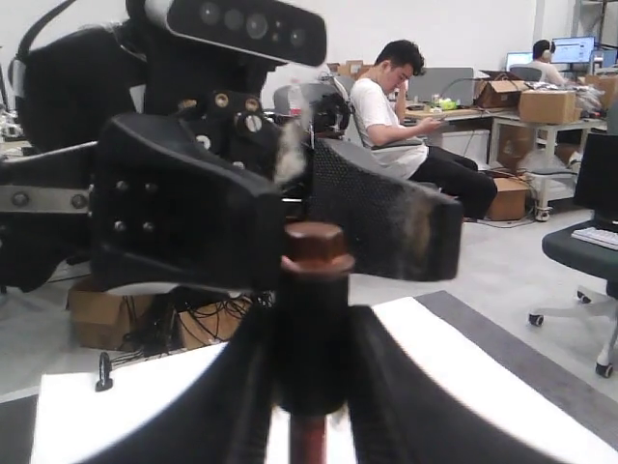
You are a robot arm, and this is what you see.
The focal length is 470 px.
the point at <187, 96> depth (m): 0.19
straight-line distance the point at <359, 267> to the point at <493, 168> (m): 3.87
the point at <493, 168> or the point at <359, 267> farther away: point at <493, 168>
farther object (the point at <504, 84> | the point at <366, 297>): point at <504, 84>
